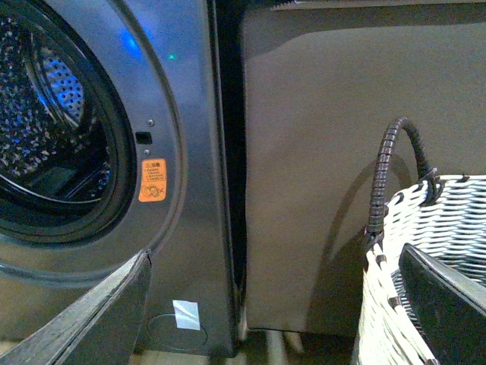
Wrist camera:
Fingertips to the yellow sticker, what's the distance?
12.2 in
